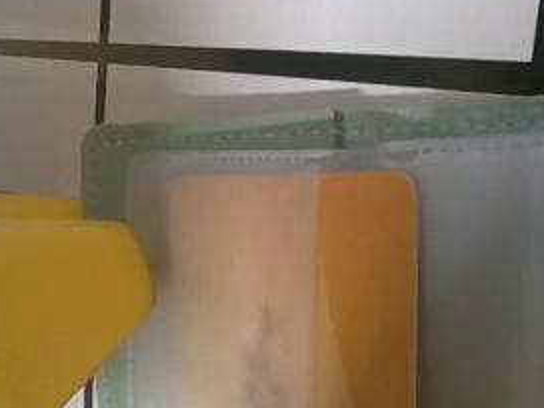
The estimated distance from the spot at pixel (91, 335) to the orange card at (295, 353) is 3.2 cm.
The depth of the orange card at (295, 353) is 10.4 cm.
Along the camera's viewing axis, the spot at pixel (301, 363) is 10.2 cm out.
